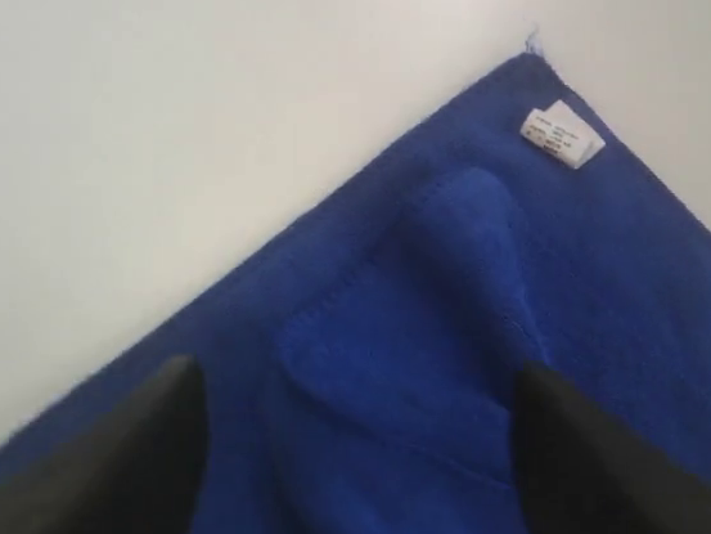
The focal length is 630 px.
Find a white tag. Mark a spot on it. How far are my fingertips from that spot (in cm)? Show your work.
Where the fingertips would meet: at (353, 407), depth ≈ 12.0 cm
White tag: at (566, 142), depth ≈ 24.8 cm
Forward = object depth - fingertip depth = 24.8 - 12.0 = 12.8 cm
Right of the fingertips ≈ 8.2 cm
Down from the fingertips ≈ -7.0 cm
Distance = sqrt(forward^2 + right^2 + down^2) = sqrt(12.8^2 + 8.2^2 + (-7.0)^2) = 16.7 cm
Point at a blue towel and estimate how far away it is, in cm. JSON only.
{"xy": [363, 348], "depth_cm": 23.0}
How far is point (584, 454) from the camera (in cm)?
8.7
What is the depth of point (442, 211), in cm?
23.7
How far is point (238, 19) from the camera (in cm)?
28.4
